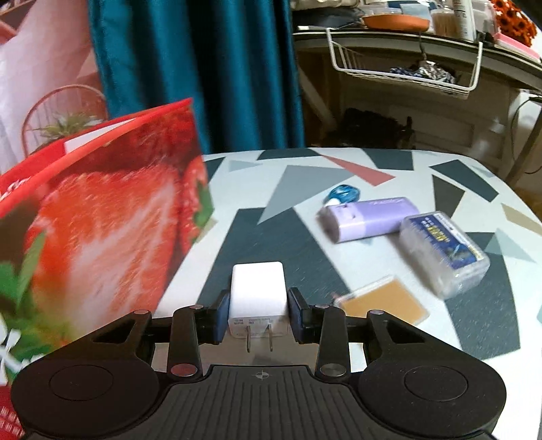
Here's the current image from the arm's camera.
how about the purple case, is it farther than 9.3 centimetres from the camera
Yes

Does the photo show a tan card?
Yes

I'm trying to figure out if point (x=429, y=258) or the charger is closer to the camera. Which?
Of point (x=429, y=258) and the charger, the shallower in depth is the charger.

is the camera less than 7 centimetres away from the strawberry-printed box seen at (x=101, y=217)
No

